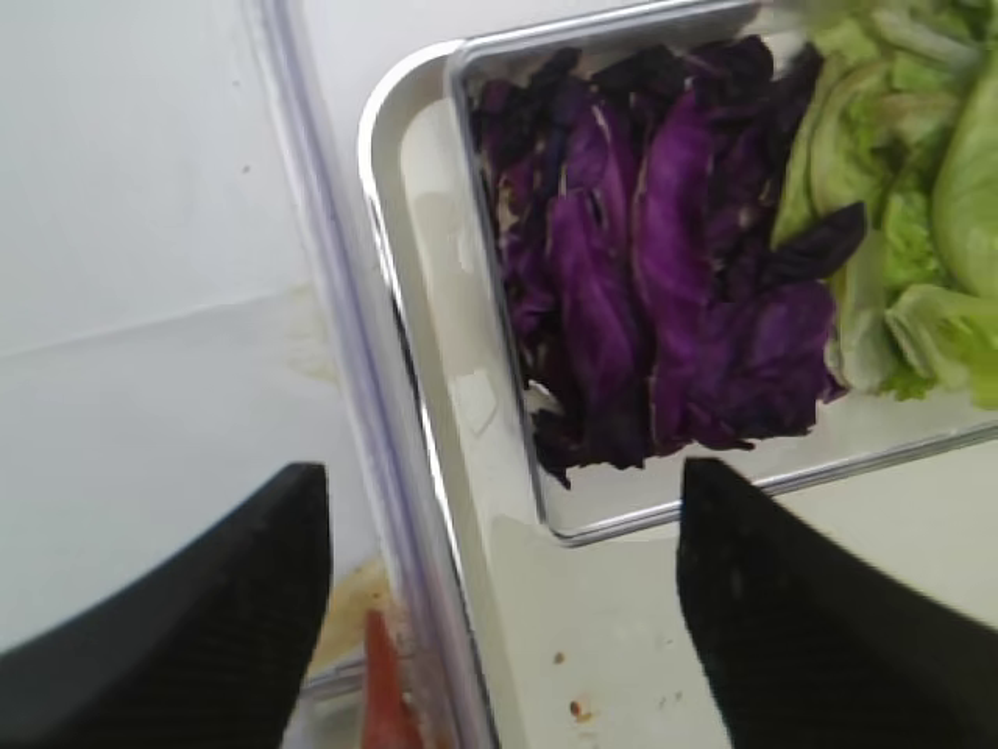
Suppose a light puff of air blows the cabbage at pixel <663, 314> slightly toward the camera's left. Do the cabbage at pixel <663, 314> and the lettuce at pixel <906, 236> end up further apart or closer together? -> Further apart
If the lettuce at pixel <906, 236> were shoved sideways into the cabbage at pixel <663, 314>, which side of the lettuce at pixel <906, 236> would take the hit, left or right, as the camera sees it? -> Left
